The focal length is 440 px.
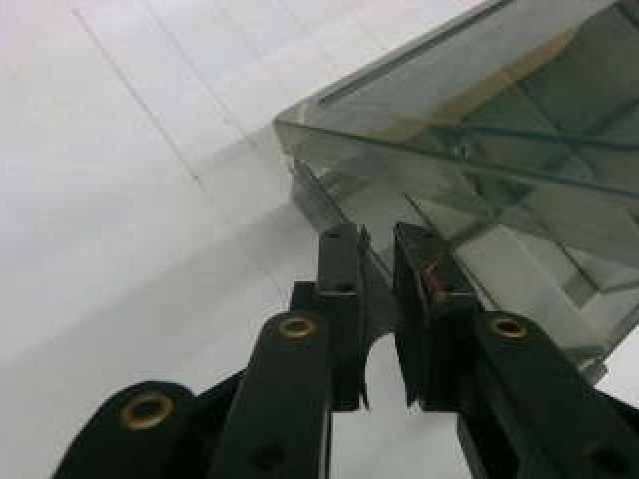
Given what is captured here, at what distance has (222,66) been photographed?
0.212 meters

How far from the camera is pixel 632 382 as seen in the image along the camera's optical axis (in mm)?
194

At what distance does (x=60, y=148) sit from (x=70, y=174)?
0.043ft

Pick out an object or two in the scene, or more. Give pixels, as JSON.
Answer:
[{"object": "smoky compartment box", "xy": [528, 170]}]

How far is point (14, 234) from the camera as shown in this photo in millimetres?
174

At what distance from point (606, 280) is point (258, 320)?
16.3cm

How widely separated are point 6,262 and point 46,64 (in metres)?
0.092

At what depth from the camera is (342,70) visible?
22.2 cm

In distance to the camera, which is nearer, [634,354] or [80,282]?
[80,282]

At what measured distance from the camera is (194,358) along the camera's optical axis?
17.1 centimetres

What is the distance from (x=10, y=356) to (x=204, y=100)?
13.1 cm

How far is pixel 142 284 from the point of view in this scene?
0.176 meters

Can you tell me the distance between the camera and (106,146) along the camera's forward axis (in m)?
0.191

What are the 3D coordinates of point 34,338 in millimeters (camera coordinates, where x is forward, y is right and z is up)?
(164, -106, -37)

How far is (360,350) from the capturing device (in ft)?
0.254

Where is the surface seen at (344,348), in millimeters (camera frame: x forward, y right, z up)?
(76, 4, -19)

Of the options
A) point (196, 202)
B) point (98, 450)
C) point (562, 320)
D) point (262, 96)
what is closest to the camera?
point (98, 450)

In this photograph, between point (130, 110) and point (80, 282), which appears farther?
point (130, 110)
